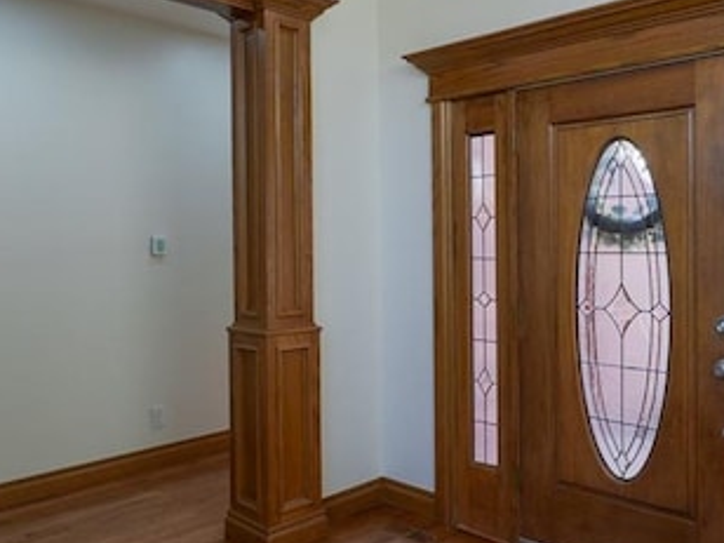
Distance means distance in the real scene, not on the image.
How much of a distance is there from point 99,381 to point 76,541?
104cm

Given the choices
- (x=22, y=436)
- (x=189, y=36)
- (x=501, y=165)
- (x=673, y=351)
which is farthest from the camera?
(x=189, y=36)

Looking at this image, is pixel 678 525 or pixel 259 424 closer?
pixel 678 525

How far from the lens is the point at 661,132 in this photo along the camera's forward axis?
2643 millimetres

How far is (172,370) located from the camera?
14.7 feet

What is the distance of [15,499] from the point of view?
12.4 feet

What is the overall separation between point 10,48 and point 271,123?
174cm

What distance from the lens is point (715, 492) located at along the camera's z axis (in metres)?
2.56

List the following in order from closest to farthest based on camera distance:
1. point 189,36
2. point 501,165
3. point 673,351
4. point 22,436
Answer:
point 673,351, point 501,165, point 22,436, point 189,36

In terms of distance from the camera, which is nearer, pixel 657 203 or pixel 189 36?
pixel 657 203

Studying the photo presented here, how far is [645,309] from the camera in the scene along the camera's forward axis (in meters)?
2.75

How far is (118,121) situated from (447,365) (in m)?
2.47

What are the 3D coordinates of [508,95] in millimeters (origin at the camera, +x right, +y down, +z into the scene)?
(654, -788, 3092)

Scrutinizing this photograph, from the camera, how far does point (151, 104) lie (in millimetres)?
4377

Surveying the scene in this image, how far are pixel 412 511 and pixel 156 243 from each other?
2.23 m

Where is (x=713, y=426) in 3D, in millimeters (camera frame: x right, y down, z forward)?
(1282, 562, 2570)

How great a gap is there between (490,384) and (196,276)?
2202mm

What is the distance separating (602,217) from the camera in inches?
112

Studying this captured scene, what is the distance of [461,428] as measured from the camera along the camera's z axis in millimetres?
3357

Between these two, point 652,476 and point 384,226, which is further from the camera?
point 384,226

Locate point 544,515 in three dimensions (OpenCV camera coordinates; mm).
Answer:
(792, 1058, 3083)

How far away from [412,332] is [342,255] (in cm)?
53

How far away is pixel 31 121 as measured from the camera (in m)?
3.87
